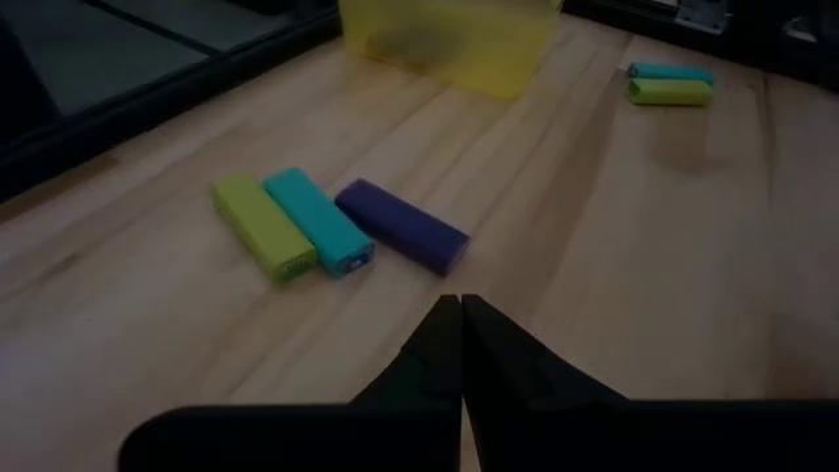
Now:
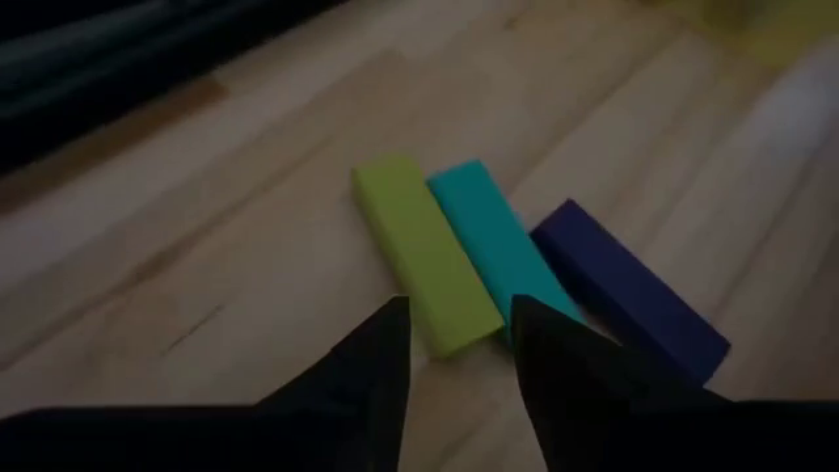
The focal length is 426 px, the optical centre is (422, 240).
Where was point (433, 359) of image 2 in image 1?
[273, 286]
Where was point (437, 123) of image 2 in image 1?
[275, 158]
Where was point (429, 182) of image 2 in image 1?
[263, 184]
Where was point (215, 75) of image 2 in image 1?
[112, 152]
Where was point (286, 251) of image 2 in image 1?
[164, 242]
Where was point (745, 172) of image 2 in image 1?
[493, 154]
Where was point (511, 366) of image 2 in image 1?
[330, 280]
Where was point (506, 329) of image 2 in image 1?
[317, 252]
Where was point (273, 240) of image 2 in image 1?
[155, 238]
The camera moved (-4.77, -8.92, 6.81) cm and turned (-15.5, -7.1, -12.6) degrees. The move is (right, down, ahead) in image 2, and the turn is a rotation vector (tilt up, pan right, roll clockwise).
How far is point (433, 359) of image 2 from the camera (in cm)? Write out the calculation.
Match in image 1: (273, 286)
Lens distortion: small
Without the rotation = (273, 286) rotated by (15.5, 7.1, 12.6) degrees = (334, 144)
Parallax in y = 144 - 359 = -215 px
Pixels from centre = 144 - 240 = -96 px
Depth = (focal length · move down - pixels from centre · move ahead) / parallax = (426 · (-8.92) - (-96) · 6.81) / (-215) = (-3799.92 - (-653.76)) / (-215) = -3146.16 / (-215) = 14.6 cm
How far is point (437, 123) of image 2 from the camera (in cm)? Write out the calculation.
Match in image 1: (275, 158)
Lens distortion: small
Without the rotation = (275, 158) rotated by (15.5, 7.1, 12.6) degrees = (356, 7)
Parallax in y = 7 - 123 = -116 px
Pixels from centre = 7 - 240 = -233 px
Depth = (focal length · move down - pixels from centre · move ahead) / parallax = (426 · (-8.92) - (-233) · 6.81) / (-116) = (-3799.92 - (-1586.73)) / (-116) = -2213.19 / (-116) = 19.1 cm
